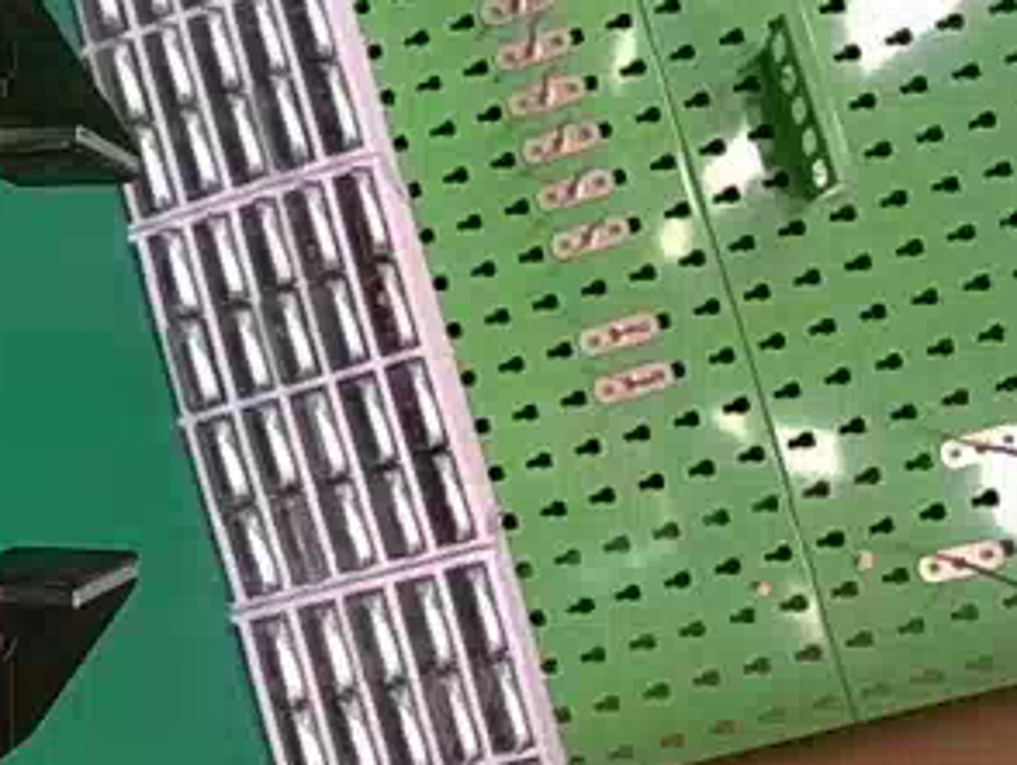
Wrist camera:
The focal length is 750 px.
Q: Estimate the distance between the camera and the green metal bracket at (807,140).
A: The green metal bracket at (807,140) sits about 67.8 centimeters away.
